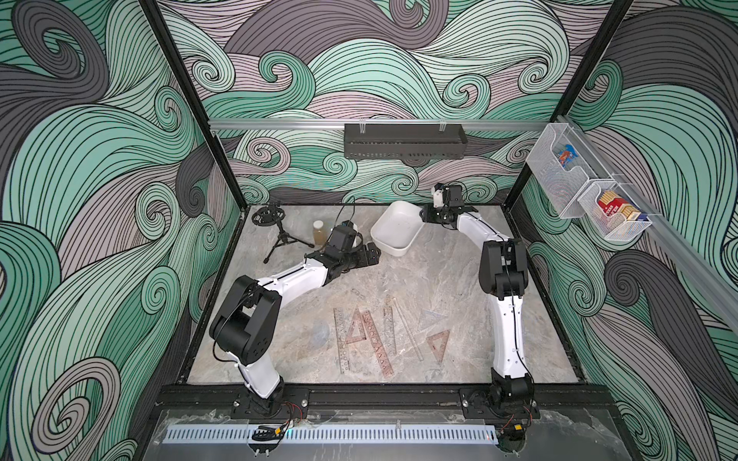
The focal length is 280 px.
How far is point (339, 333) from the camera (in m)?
0.872
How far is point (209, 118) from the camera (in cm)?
96.2
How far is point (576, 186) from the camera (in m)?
0.744
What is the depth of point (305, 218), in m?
1.192
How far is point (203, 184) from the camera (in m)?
0.984
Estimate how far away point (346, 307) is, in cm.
93.1
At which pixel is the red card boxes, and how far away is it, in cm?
(611, 202), 67.8 cm
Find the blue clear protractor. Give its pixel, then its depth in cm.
(320, 331), 88.3 cm
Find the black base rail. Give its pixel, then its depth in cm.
(171, 397), 76.3 cm
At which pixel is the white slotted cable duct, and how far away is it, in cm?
(472, 433), 71.2 cm
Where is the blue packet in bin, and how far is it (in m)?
(569, 152), 0.851 m
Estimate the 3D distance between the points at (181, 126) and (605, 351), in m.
1.412
